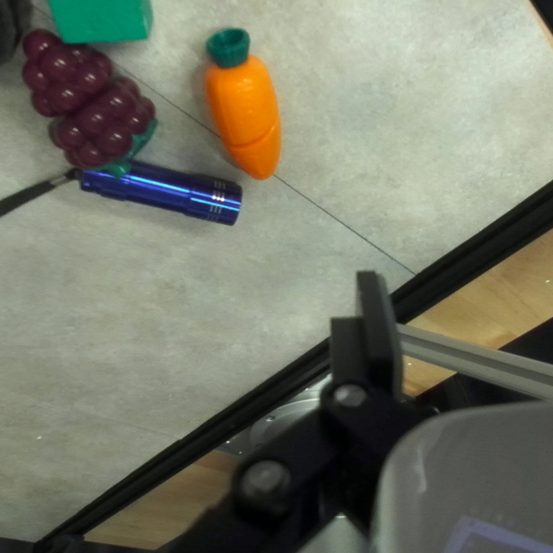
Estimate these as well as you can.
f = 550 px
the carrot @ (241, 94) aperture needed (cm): 3.2
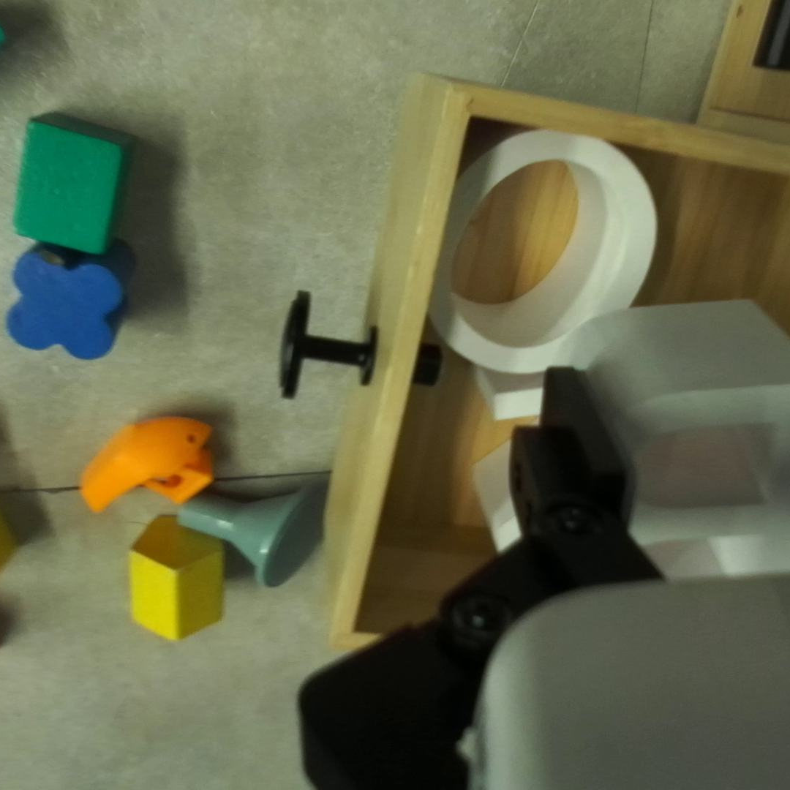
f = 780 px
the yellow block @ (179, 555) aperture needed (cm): 4.0
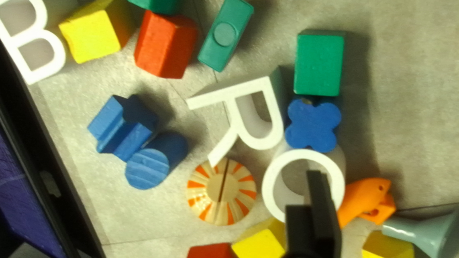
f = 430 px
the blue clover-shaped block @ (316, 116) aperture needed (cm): 3.2
